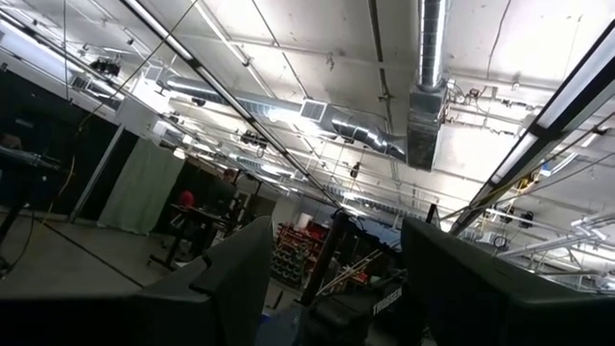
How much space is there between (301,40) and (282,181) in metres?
2.849

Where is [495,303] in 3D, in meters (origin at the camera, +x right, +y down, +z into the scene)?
(0.036, 0.025, 0.060)

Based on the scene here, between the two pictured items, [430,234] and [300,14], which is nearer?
[430,234]

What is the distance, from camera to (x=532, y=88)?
2.614 m

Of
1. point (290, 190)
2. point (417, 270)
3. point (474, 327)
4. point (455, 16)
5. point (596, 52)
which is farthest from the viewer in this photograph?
point (290, 190)

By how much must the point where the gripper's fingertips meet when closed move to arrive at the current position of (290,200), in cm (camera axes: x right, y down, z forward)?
(-35.2, 40.6, 533.5)

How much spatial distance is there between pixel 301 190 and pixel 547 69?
12.717 ft

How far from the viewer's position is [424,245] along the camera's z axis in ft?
0.289

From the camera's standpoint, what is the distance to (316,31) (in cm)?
296.7

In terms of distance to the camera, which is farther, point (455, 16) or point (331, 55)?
point (331, 55)

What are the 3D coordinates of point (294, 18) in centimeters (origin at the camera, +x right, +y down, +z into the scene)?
(-14.9, -148.3, 292.2)

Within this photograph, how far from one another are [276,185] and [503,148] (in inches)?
135.30

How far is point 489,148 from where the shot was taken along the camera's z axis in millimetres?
3574

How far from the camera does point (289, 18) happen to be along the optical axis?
9.658ft

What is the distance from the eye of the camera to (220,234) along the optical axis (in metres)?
4.846

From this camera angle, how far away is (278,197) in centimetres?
543.4

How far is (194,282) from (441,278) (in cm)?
6.0

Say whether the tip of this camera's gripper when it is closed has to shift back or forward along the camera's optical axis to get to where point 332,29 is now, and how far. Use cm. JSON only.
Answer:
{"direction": "forward", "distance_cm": 276.8}

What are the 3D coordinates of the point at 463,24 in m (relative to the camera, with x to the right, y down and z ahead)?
(1.152, -1.138, 2.318)

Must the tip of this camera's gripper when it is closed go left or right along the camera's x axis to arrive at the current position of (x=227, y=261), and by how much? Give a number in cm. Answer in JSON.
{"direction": "left", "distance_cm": 2.9}

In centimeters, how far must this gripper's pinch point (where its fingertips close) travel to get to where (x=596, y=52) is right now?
188.5

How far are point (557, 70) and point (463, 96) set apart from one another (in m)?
0.764

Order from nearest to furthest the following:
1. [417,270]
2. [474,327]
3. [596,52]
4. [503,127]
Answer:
1. [474,327]
2. [417,270]
3. [596,52]
4. [503,127]

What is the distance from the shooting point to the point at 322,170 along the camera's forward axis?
570.4 cm

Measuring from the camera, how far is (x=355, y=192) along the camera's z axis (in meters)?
5.777

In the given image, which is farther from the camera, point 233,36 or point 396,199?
point 396,199

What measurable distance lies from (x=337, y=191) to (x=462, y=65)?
3406 mm
